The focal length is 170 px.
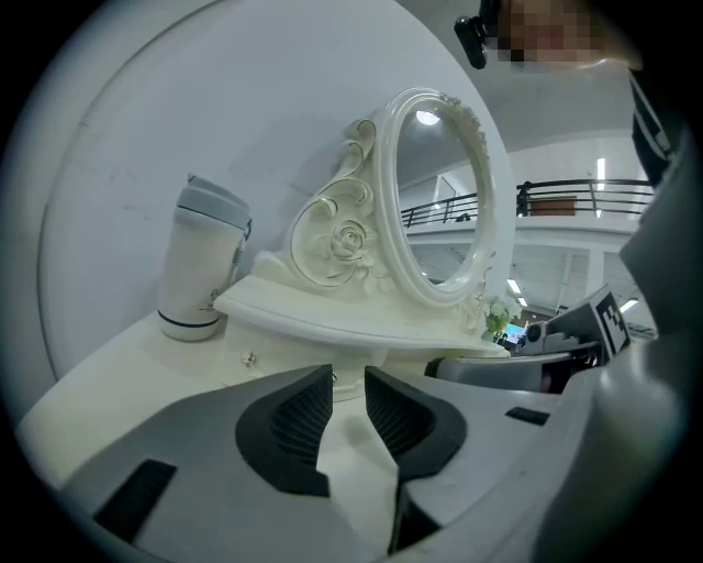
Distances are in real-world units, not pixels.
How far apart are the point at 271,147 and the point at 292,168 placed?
0.057 meters

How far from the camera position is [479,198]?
0.503 meters

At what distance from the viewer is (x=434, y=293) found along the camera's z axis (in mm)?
360

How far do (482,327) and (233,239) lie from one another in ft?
2.636

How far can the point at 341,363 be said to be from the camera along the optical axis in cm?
14.5

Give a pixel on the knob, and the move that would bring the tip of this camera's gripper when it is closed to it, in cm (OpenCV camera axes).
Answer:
(249, 359), offset (-9.1, 1.0, 0.5)

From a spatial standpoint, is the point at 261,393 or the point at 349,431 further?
the point at 349,431

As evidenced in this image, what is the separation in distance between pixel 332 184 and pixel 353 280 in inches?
6.36

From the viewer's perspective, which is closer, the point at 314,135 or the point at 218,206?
the point at 218,206

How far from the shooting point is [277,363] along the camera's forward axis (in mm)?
122

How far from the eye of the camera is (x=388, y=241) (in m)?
0.288

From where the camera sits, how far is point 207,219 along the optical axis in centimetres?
12.8

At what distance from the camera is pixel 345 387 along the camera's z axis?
0.158 m

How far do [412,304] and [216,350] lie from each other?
35.5cm

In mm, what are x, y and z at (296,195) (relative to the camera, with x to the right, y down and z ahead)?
(-99, -153, 266)

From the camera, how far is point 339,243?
240 mm

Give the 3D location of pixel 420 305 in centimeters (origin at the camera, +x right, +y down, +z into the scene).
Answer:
(15.6, 5.5, 36.1)

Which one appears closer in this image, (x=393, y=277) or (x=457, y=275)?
(x=393, y=277)
